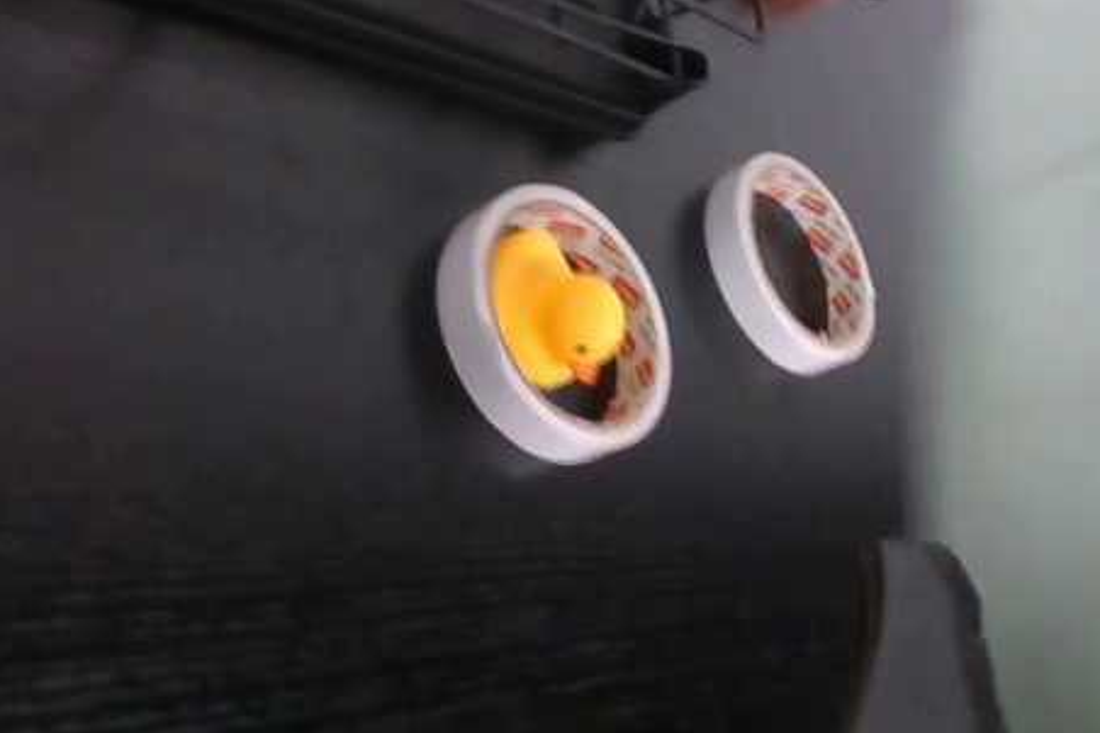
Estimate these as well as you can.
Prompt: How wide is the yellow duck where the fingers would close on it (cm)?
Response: roughly 4.7 centimeters

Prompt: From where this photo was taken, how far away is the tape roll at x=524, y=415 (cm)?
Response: roughly 47.1 centimeters

